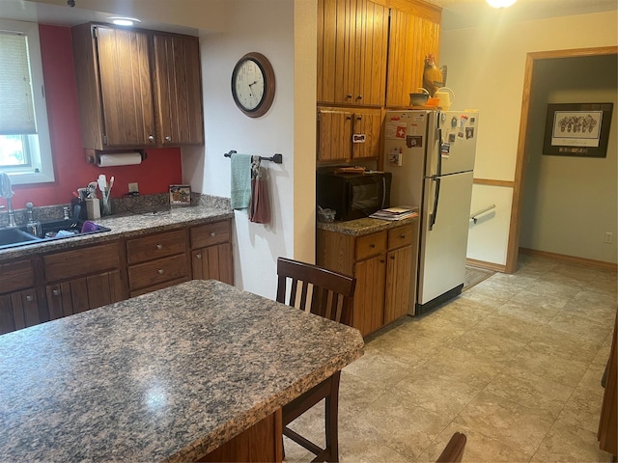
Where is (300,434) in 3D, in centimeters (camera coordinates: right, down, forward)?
(-4, 103, 231)

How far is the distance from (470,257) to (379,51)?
8.94 feet

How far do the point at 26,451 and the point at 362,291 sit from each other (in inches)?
95.3

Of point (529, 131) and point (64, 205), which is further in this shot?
point (529, 131)

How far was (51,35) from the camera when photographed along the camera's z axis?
9.73 ft

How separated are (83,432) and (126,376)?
0.22 metres

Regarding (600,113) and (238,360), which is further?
(600,113)

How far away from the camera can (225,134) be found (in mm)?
3342

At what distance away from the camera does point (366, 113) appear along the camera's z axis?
3.42 meters

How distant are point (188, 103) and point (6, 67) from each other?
1141 millimetres

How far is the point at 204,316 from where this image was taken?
1.54m

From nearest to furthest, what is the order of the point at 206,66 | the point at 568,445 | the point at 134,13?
the point at 568,445
the point at 134,13
the point at 206,66

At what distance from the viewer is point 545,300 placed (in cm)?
412

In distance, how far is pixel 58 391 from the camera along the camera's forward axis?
1112 mm

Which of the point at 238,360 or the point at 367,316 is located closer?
the point at 238,360

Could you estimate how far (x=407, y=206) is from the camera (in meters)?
3.55

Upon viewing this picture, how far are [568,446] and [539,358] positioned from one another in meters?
0.91

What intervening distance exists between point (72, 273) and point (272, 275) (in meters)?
1.26

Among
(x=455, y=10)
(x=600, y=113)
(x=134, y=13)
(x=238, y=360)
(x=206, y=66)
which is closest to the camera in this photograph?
(x=238, y=360)

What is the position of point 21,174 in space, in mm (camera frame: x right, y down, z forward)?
(-1882, -376, 2979)

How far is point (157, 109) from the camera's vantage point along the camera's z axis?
324cm

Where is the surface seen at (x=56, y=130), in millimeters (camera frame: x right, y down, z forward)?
(-1717, -686, 3092)

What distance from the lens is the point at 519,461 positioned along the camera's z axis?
214cm
